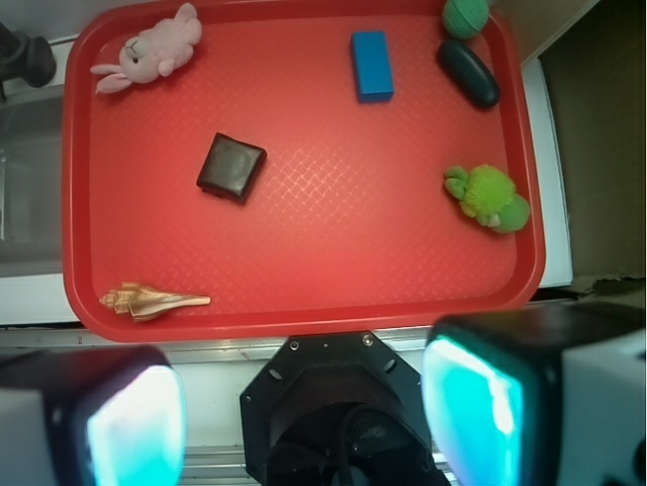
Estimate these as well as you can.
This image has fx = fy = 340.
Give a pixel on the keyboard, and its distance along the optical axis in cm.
no keyboard visible
For the log: distance between the point at (104, 275) and the point at (517, 41), in cm? Digits only.
43.3
What's the distance to the point at (437, 190) from the camera position, in cm? Digits only.
29.6
